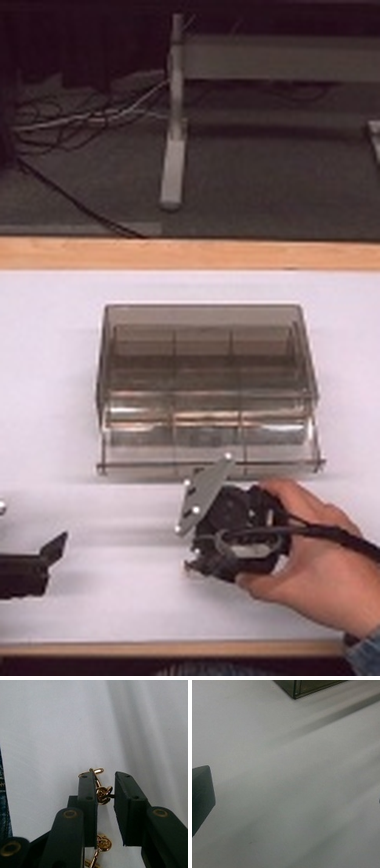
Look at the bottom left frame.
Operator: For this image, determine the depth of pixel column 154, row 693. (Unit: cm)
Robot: 13.6 cm.
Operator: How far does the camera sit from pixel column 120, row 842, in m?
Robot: 0.123 m.
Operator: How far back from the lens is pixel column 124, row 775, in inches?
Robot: 3.8 in.
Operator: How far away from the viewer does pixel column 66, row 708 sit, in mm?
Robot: 135 mm.
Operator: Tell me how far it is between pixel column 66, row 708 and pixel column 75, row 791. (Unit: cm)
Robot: 6.6 cm.
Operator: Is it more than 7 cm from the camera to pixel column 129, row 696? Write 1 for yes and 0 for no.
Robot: 1
